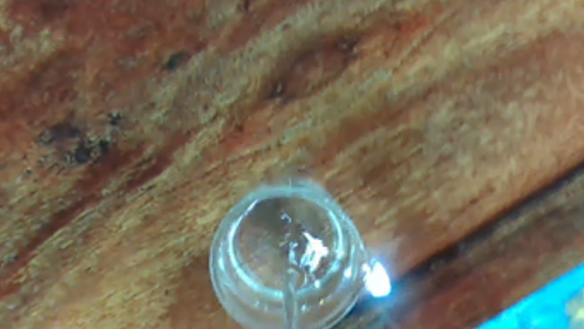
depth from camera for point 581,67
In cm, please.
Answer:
about 52.9 centimetres
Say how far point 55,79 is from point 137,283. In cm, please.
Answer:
about 15.0 centimetres
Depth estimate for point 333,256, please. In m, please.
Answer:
about 0.522 metres
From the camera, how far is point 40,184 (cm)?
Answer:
about 53.3 centimetres
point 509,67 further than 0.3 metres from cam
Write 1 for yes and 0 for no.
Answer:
1
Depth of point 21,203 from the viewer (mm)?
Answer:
about 533 millimetres
